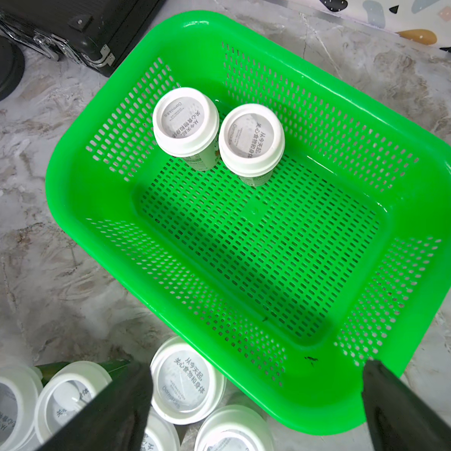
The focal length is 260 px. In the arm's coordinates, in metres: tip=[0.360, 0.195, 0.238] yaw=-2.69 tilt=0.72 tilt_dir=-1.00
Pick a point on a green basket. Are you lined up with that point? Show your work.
Green basket: pixel (299, 274)
Where the gripper would land if lowered vertically: (276, 322)
Gap right in the image ≈ 0.029 m
Gap up in the image ≈ 0.053 m
Image right, in the arm's axes = (cos(yaw), sin(yaw)) = (cos(-2.69), sin(-2.69)) = (-0.900, -0.436)
Image up, in the arm's axes = (-sin(yaw), cos(yaw)) = (0.436, -0.900)
Move = gap right × image right + gap up × image up = 0.029 × (-0.900, -0.436) + 0.053 × (0.436, -0.900) = (-0.003, -0.060) m
Goal = tip + move = (0.360, 0.195) + (-0.003, -0.060) = (0.357, 0.135) m
Distance to move = √((-0.003)² + (-0.060)²) = 0.060 m
Lined up (within 0.02 m)? 0.060 ≥ 0.02, so no
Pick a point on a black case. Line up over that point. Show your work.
Black case: pixel (90, 31)
Where the gripper would land if lowered vertically: (276, 322)
Gap right in the image ≈ -0.239 m
Gap up in the image ≈ 0.341 m
Image right, in the arm's axes = (cos(yaw), sin(yaw)) = (cos(-2.69), sin(-2.69)) = (-0.900, -0.436)
Image up, in the arm's axes = (-sin(yaw), cos(yaw)) = (0.436, -0.900)
Move = gap right × image right + gap up × image up = -0.239 × (-0.900, -0.436) + 0.341 × (0.436, -0.900) = (0.364, -0.203) m
Goal = tip + move = (0.360, 0.195) + (0.364, -0.203) = (0.724, -0.008) m
Distance to move = √(0.364² + (-0.203)²) = 0.417 m
Lined up before moving (within 0.02 m)? 0.417 ≥ 0.02, so no
